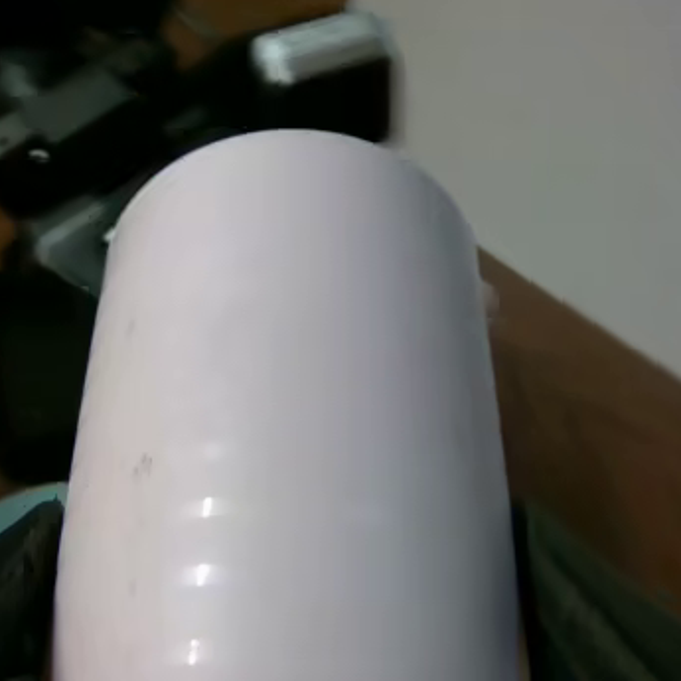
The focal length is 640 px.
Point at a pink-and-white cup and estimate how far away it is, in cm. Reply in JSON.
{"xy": [289, 405], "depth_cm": 7.7}
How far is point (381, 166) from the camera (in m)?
0.100
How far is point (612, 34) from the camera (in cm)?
51.0
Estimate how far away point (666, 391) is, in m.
0.492
